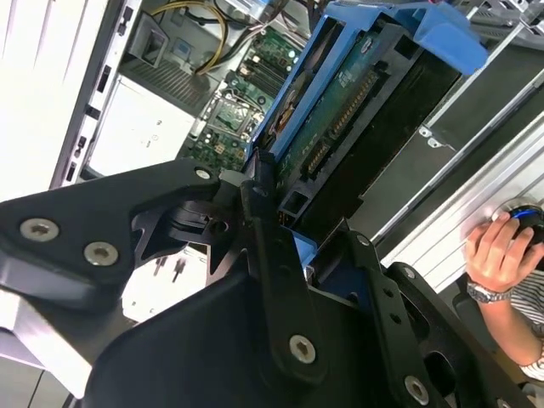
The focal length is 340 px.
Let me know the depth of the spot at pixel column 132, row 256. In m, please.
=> 0.073 m.
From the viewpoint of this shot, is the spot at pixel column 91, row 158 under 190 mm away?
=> Nope.
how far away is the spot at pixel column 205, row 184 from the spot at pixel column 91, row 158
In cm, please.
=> 30.1 cm.
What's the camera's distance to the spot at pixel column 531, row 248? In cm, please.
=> 53.9 cm.
